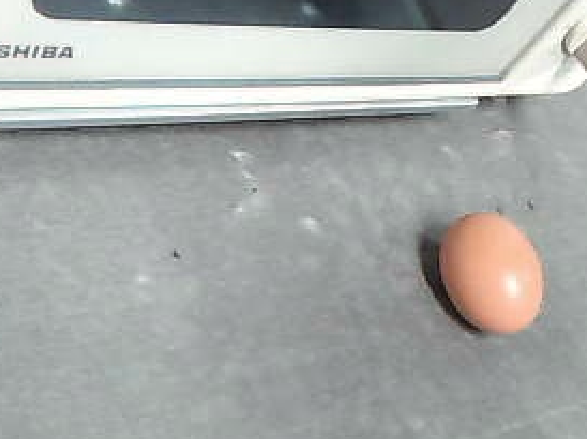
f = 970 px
The egg at pixel x=487, y=258 measures 1.8 inches across.
From the viewpoint of this photo, the egg at pixel x=487, y=258 is 17.3 inches away.
